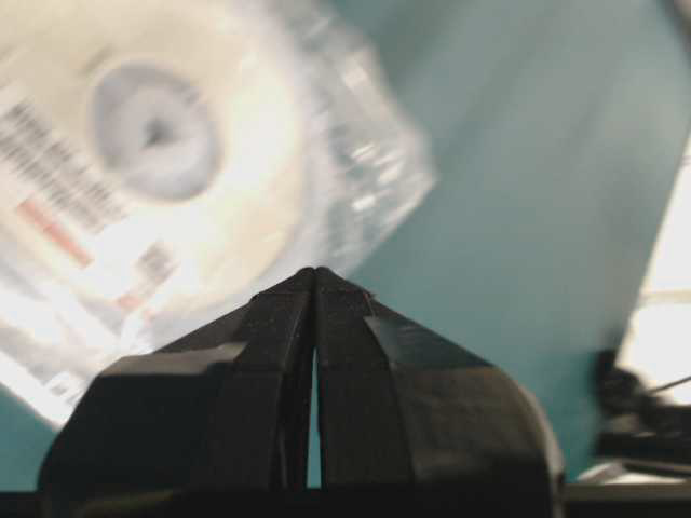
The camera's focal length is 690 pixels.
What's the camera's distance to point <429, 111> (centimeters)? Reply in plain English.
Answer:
The distance between the lens and point <429, 111> is 40.9 centimeters.
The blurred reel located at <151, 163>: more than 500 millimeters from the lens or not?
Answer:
No.
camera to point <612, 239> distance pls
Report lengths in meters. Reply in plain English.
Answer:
The distance from the camera to point <612, 239> is 0.541 meters.
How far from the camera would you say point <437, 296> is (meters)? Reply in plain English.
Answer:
Along the camera's viewing axis, point <437, 296> is 0.395 meters out.
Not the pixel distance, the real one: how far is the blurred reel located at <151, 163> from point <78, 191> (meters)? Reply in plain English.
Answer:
The straight-line distance between the blurred reel located at <151, 163> and point <78, 191> is 0.031 meters.
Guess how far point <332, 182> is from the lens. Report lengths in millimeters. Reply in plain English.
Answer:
Point <332, 182> lies at roughly 351 millimeters from the camera.
